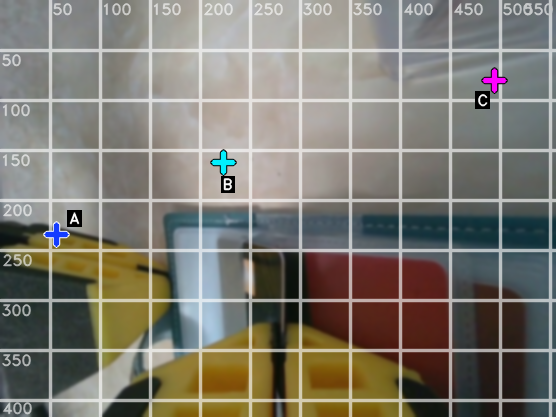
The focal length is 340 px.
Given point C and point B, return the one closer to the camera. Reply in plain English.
In the depth comparison of point C and point B, the closer one is point C.
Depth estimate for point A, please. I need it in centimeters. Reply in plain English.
The camera's distance to point A comes out to 16.0cm.
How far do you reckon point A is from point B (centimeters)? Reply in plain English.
Measured in 3D, the distance from point A to point B is 9.2cm.
